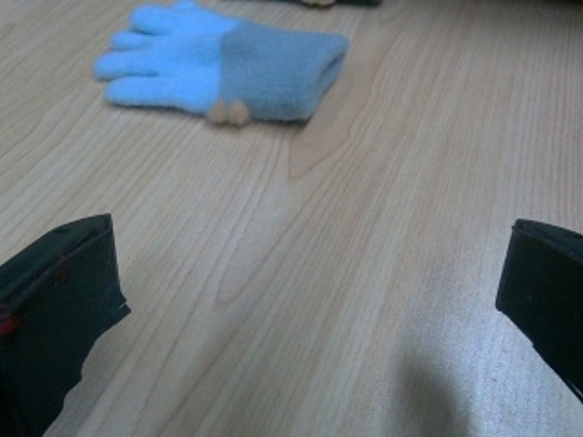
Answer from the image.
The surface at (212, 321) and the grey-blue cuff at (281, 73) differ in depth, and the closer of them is the surface at (212, 321).
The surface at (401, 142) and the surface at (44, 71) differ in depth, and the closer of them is the surface at (401, 142).
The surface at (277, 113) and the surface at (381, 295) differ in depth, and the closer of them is the surface at (381, 295).
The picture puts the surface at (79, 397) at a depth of 11.0 cm.
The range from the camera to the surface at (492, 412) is 10.7 cm.
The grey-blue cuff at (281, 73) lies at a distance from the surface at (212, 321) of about 10.8 cm.
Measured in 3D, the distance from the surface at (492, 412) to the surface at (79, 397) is 11.5 cm.
